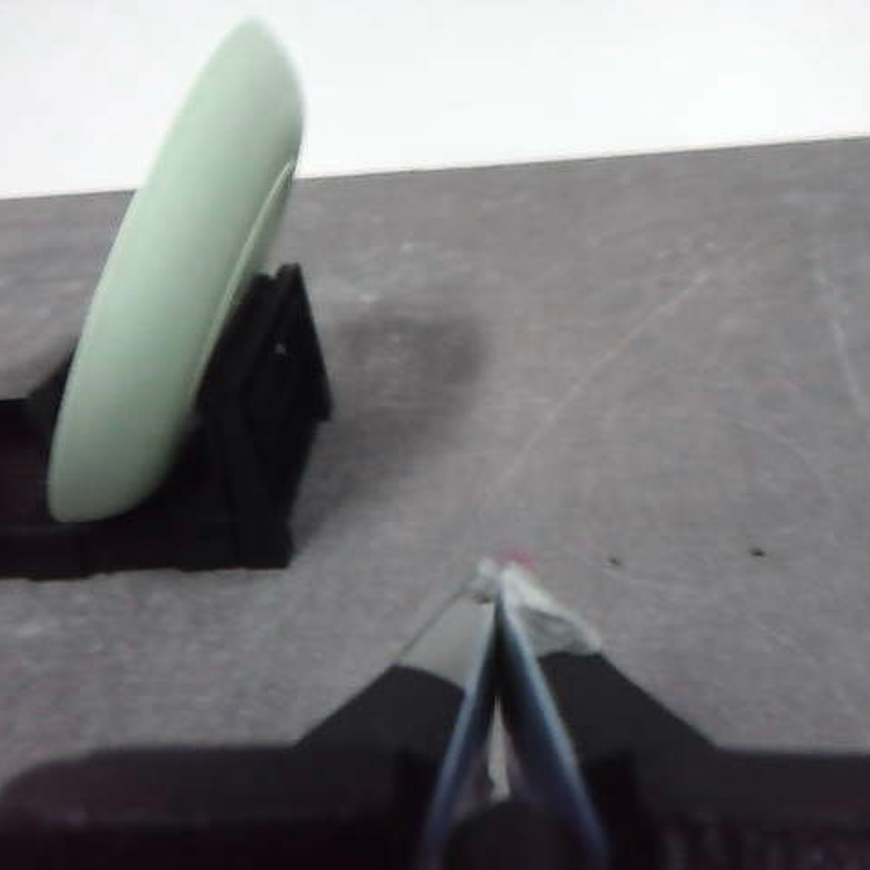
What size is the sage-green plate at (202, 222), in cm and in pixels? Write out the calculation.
Actual span ≈ 17.4 cm
Edge pixels: (64, 520), (282, 50)
Span in pixels = √((282 - 64)² + (520 - 50)²) = 518 px
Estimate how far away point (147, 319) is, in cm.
23.0
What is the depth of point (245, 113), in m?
0.249
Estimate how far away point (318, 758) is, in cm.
5.7
